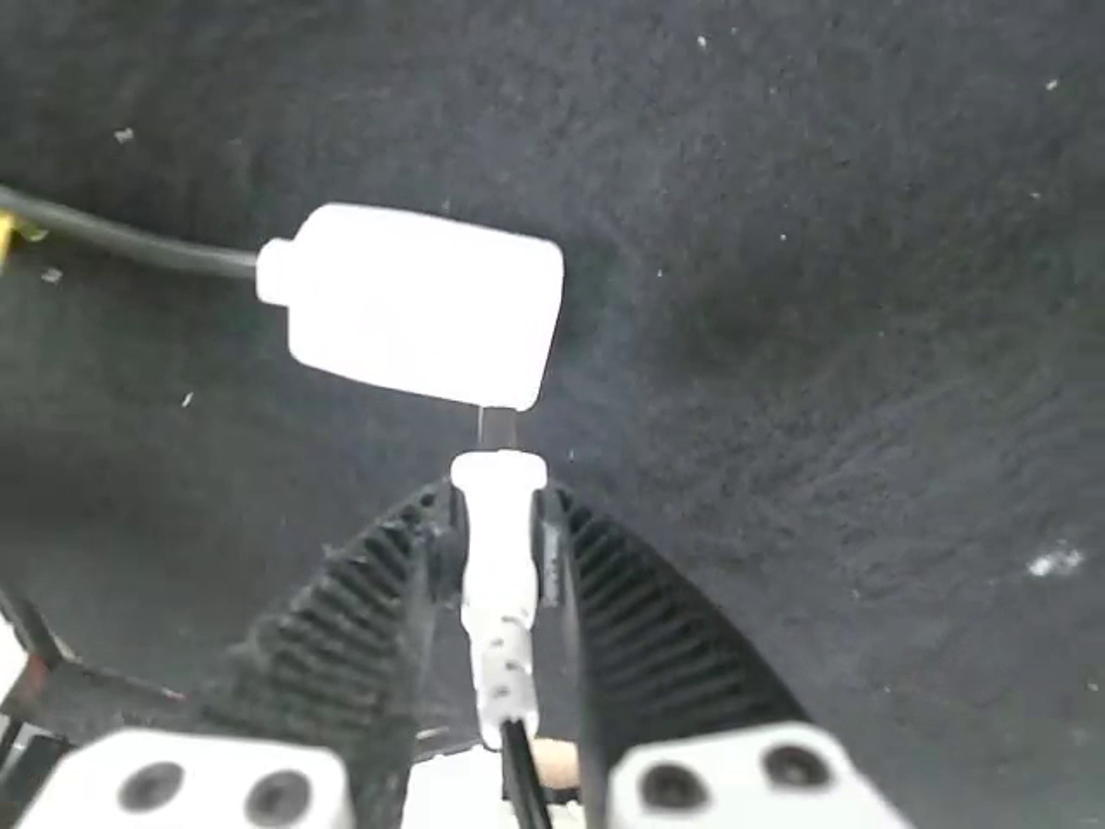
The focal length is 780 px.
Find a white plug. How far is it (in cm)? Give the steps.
Location: (416, 303)
Endpoints: (257, 271), (553, 330)
Size in the image = √((553 - 257)² + (330 - 271)²) = 302 px
Physical size ≈ 5.7 cm
Distance from the camera = focal length · physical size / size in the image = 780 · 5.7 / 302 = 14.7 cm
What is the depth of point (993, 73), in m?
0.129
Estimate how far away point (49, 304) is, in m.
0.169
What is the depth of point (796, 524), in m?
0.193
